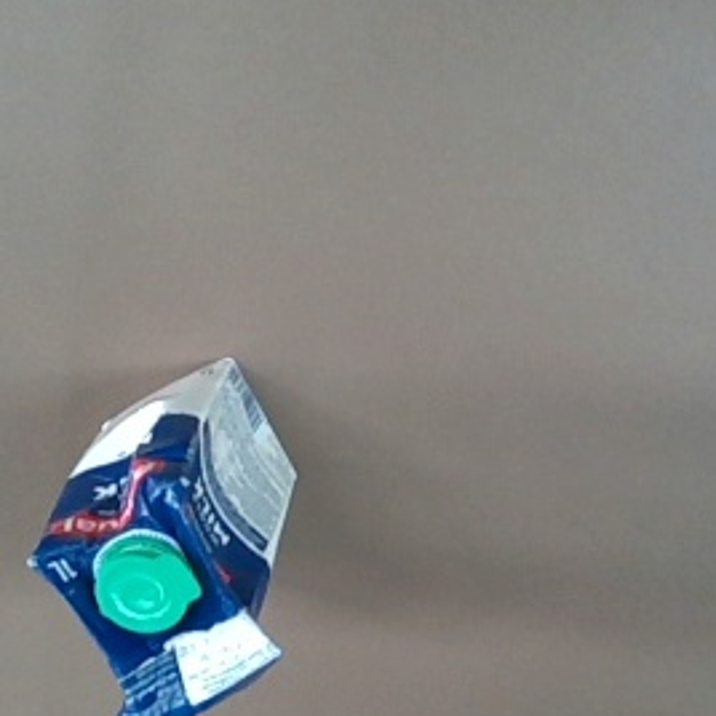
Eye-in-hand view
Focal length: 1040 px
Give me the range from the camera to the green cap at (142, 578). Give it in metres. 0.345 metres
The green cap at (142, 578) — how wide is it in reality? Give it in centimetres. 3.4 centimetres
